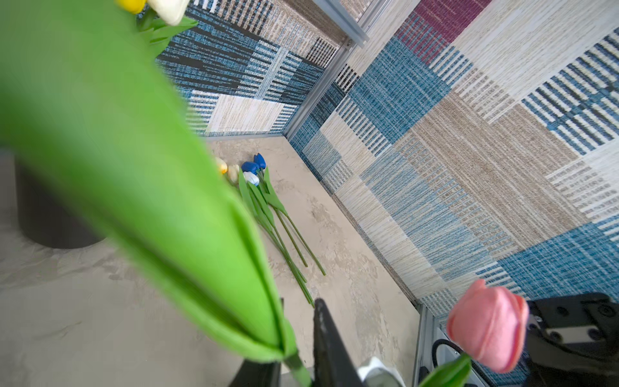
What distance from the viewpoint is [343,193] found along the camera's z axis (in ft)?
2.626

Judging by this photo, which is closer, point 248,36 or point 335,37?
point 248,36

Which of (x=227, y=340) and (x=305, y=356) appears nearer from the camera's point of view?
(x=227, y=340)

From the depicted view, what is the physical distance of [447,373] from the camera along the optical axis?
0.145 metres

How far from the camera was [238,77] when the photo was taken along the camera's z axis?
20.31 inches

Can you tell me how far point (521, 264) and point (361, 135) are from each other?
0.527 m

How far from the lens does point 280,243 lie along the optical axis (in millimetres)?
494

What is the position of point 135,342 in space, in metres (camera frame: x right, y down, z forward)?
(-0.198, 0.179, 0.266)

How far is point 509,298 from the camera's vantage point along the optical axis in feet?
0.437

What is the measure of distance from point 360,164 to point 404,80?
0.261m

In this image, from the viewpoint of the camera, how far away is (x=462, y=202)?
598 millimetres

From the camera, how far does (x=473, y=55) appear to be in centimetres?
52.5

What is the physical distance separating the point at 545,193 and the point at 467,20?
1.383 ft

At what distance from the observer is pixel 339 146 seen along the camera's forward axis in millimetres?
771

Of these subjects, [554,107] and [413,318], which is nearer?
[554,107]

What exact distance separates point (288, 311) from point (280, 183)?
323 millimetres

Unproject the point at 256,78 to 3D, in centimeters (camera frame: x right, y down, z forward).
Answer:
(-10.5, -25.8, 55.4)

